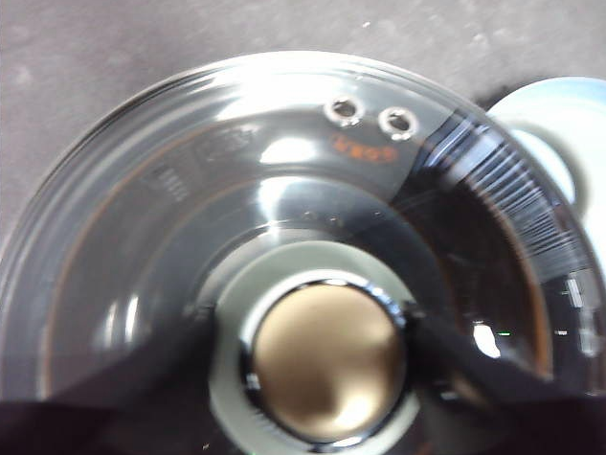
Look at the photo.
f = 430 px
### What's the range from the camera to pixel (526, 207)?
Around 18.3 cm.

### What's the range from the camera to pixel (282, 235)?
Around 20.3 cm.

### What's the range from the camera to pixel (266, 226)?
Around 20.3 cm.

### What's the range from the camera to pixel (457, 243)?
Around 19.6 cm.

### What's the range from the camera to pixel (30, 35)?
Around 33.3 cm.

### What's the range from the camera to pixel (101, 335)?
Around 19.0 cm.

